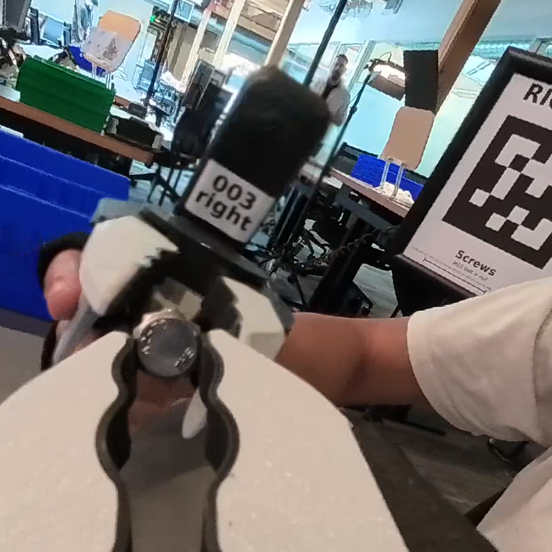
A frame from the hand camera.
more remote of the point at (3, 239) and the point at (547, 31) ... The point at (547, 31)
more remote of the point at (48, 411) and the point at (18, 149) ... The point at (18, 149)
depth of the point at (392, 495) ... 80 millimeters
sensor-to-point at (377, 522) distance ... 75 millimeters
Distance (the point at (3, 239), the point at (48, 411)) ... 352 millimeters
